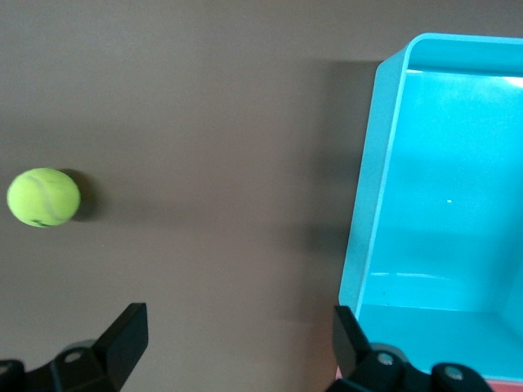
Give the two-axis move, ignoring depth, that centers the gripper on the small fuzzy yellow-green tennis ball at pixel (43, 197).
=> 21.8 cm left; 4.0 cm up
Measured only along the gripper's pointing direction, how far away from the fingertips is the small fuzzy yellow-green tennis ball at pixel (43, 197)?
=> 17.3 cm
